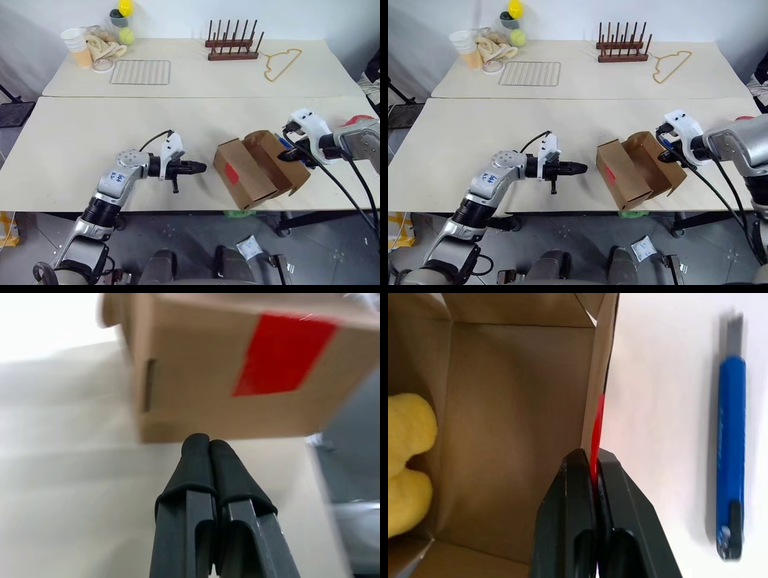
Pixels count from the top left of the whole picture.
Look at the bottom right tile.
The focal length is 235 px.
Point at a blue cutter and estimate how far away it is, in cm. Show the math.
Location: (730, 453)
Edges: (729, 560), (733, 319)
Apparent size = √((733 − 729)² + (560 − 319)²) = 241 px
Actual size ≈ 14.9 cm
Distance = focal length × actual size / apparent size = 235 × 14.9 / 241 = 14.5 cm
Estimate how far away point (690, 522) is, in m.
0.153
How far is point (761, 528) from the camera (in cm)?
15.1
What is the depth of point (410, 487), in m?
0.135
